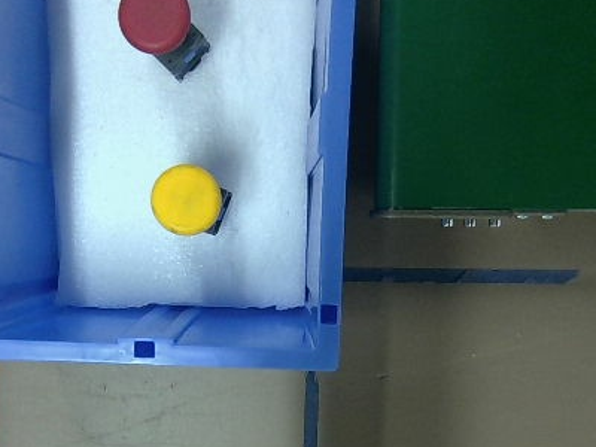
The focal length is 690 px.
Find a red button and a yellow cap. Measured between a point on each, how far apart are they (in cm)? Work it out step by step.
Red button: pixel (152, 11), depth ≈ 36.4 cm
Yellow cap: pixel (185, 195), depth ≈ 37.6 cm
Offset in the image plane ≈ 9.6 cm
Depth offset = 37.6 − 36.4 = 1.2 cm
Total distance = √(offset in the image plane² + depth offset²) = √(9.6² + 1.2²) = 9.7 cm
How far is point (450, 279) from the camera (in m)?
0.489
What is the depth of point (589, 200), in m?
0.406
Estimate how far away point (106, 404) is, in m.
0.507
